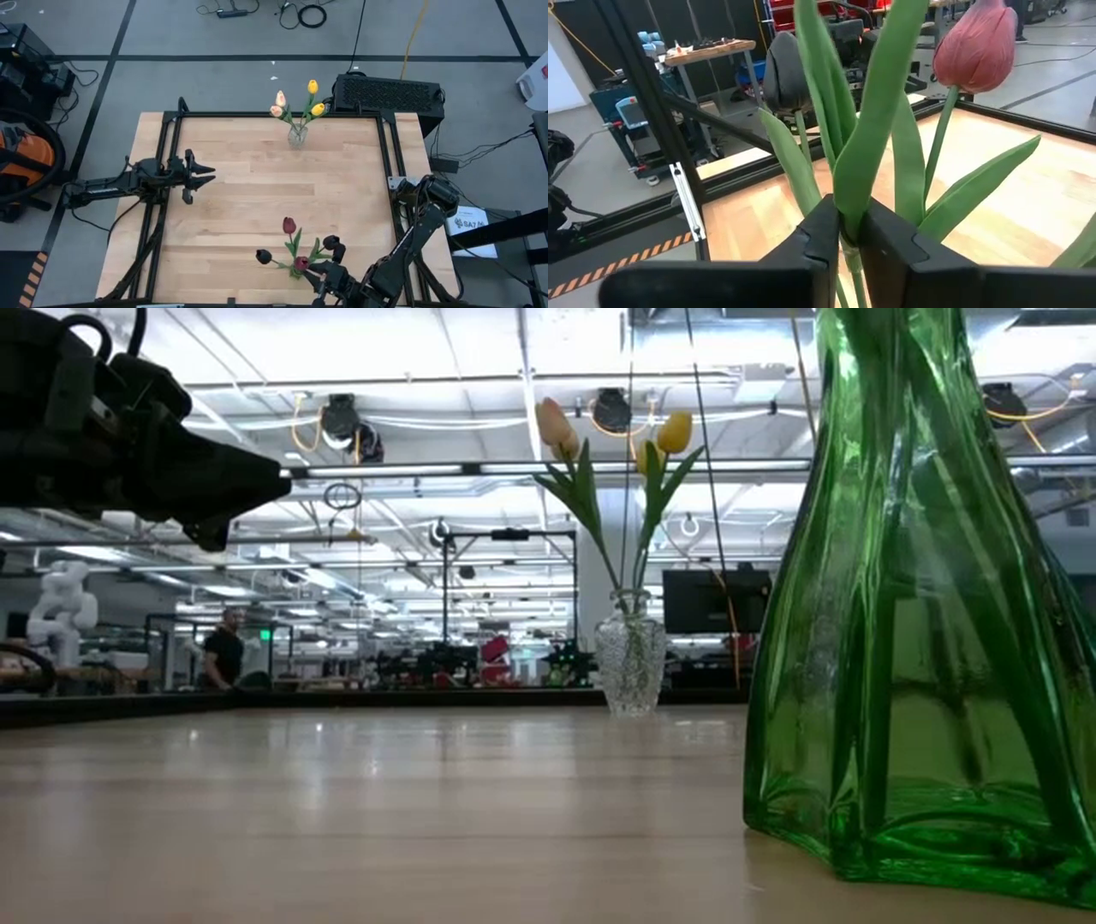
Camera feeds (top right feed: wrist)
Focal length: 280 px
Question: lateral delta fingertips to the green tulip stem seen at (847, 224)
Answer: Left 0.1 in.

